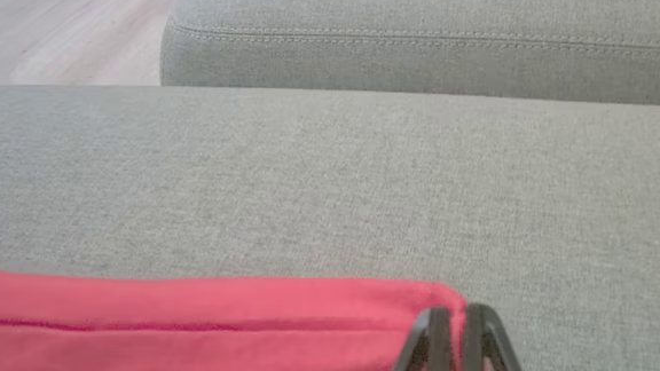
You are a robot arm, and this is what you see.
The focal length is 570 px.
The distance from the camera to the point at 238,60 is 521 millimetres.
In this image, the depth of the point at 253,199 is roughly 261 millimetres.
The point at 60,45 sits 1425 millimetres from the camera.
From the viewpoint of this photo, the point at 554,38 is 431 millimetres away.
The segment joining the point at 647,225 and the point at 554,38 has a length of 257 millimetres.
